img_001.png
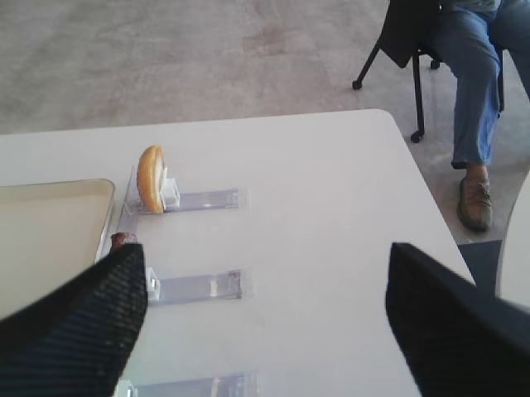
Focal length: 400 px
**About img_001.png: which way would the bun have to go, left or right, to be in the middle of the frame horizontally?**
right

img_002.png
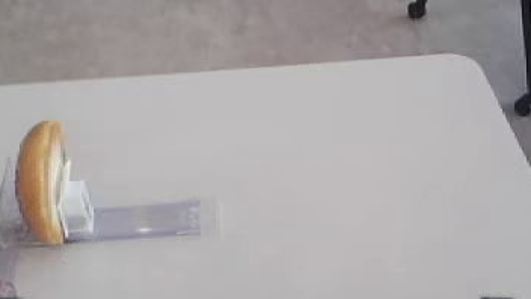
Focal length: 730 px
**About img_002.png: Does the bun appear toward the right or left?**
left

